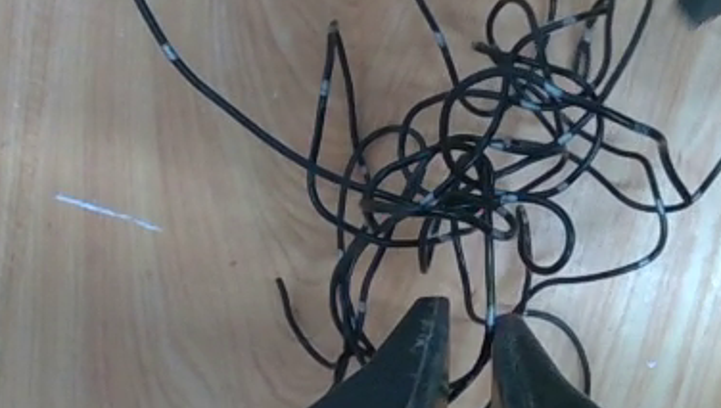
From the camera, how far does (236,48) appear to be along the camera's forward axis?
0.594 feet

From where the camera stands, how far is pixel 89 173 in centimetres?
18.6

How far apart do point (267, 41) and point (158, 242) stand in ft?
0.164

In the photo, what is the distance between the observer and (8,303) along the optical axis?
7.56 inches

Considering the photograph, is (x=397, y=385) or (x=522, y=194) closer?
(x=397, y=385)

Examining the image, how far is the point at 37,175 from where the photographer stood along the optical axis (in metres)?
0.187

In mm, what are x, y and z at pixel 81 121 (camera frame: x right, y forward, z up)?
(-58, 185, 17)

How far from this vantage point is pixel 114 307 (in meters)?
0.191

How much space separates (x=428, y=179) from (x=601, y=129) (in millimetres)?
40

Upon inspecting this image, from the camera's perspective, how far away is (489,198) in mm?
182

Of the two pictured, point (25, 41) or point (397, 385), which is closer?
point (397, 385)

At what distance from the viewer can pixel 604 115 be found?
18.0 centimetres

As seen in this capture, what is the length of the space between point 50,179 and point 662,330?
0.463ft

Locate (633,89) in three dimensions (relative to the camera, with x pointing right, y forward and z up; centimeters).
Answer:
(6.1, 17.9, 2.6)

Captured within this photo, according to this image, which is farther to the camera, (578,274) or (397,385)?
(578,274)

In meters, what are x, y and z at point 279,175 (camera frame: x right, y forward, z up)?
(-0.017, 0.185, 0.006)

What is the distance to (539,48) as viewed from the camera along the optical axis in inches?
6.99

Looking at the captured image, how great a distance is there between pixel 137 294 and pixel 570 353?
0.099 meters

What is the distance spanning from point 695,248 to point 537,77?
2.15 inches

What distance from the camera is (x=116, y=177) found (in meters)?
0.186
